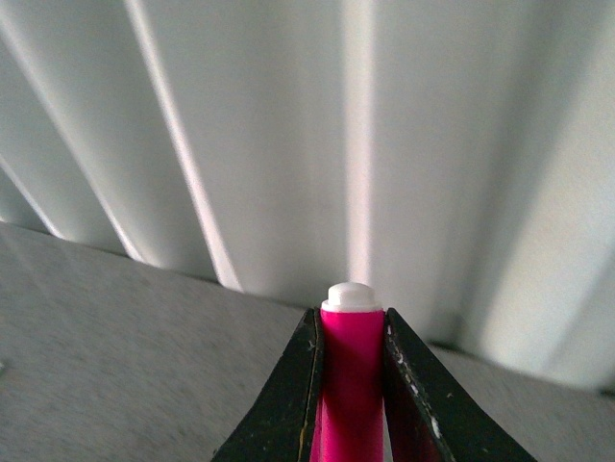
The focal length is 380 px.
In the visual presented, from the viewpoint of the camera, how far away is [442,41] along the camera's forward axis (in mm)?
206

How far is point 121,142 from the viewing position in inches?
15.13

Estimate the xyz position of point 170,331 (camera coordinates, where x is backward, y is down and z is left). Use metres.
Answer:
(-0.408, 0.102, 0.147)

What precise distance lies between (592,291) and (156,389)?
1.188 ft

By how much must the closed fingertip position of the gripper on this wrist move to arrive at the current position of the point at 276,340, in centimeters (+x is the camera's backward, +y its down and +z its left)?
(-28.6, 8.3, 3.9)

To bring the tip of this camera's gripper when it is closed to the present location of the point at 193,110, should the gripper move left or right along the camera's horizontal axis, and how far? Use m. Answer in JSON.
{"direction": "left", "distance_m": 0.094}

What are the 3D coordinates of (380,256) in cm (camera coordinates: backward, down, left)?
(-31.4, 1.7, -5.9)

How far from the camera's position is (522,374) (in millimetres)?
330

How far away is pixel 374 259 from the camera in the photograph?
1.038ft

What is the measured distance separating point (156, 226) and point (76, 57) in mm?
191

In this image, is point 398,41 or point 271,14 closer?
point 398,41

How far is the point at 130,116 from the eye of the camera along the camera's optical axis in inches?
14.56

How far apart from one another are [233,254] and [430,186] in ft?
0.658

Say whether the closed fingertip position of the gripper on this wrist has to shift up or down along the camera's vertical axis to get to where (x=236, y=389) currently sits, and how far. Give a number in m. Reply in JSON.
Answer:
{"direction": "down", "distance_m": 0.117}

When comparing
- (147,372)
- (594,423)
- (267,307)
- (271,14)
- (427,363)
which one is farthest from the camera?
(267,307)

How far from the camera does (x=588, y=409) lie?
302 mm

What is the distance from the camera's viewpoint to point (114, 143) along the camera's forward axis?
1.260 ft

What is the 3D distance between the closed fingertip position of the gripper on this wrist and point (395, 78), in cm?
16.5

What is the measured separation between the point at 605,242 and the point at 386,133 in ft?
0.480

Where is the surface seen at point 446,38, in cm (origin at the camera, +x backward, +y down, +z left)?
(-20.6, -10.7, -7.5)

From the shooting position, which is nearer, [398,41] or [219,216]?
[398,41]

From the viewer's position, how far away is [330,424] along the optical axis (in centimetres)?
8.8

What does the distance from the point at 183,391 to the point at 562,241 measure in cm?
33.2

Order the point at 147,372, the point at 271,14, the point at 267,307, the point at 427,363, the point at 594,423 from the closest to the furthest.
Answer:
the point at 427,363
the point at 271,14
the point at 594,423
the point at 147,372
the point at 267,307

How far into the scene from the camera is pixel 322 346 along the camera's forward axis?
84 millimetres

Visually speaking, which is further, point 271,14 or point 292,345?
point 271,14

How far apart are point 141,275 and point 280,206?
0.231 meters
